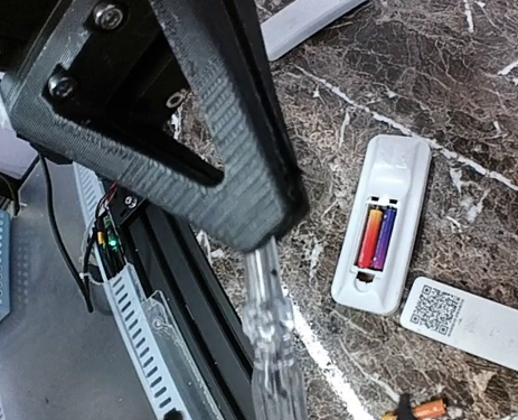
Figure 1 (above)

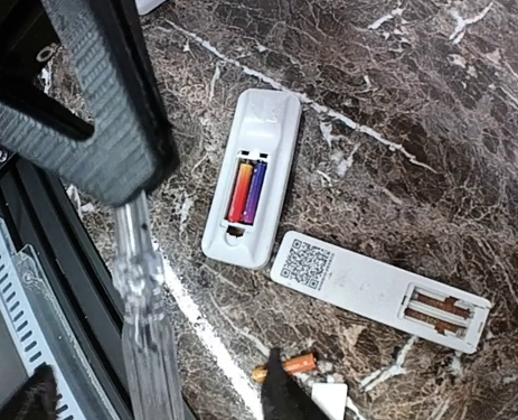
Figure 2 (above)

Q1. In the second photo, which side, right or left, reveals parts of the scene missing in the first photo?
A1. right

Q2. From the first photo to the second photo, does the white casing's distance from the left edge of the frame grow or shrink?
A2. shrink

